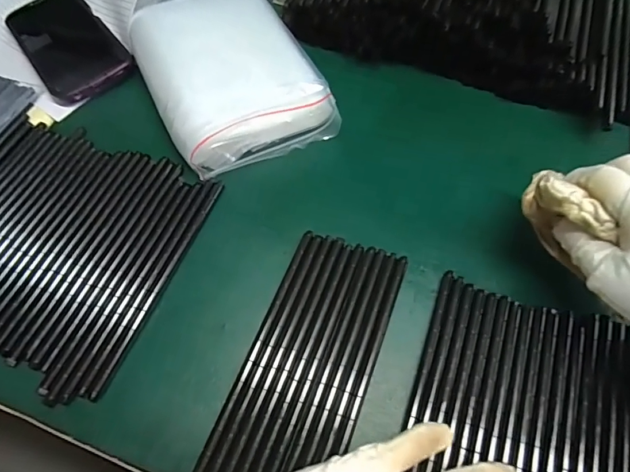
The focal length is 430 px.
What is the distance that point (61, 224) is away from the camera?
34.3cm

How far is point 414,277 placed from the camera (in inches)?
12.26

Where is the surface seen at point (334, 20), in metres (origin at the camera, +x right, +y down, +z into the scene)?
(0.018, -0.204, 0.397)

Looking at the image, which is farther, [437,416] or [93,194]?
[93,194]

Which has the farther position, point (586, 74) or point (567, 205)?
point (586, 74)

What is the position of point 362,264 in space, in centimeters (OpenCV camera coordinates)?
(3.5, 2.0, 31.2)

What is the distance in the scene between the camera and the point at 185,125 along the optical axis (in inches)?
13.30

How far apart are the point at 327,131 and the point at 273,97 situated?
0.175 ft

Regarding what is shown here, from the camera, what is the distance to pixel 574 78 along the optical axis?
0.351 meters

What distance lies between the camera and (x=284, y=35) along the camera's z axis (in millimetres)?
389

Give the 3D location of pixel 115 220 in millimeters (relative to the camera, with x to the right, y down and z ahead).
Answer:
(-156, -12, 341)

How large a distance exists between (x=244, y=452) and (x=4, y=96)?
0.374 m

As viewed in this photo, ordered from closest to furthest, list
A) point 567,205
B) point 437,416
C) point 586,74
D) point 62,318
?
point 567,205, point 437,416, point 62,318, point 586,74

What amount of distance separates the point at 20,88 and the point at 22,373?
0.867ft

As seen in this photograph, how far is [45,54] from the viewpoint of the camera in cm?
42.0

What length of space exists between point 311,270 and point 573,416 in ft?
0.611

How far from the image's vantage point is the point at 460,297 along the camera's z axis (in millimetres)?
296

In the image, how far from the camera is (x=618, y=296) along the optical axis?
217 mm

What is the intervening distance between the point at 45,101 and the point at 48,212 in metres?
0.130

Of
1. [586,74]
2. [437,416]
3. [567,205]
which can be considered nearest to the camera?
[567,205]

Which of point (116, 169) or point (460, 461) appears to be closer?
point (460, 461)

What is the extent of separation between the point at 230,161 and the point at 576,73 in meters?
0.301

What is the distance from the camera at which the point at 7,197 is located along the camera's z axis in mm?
355
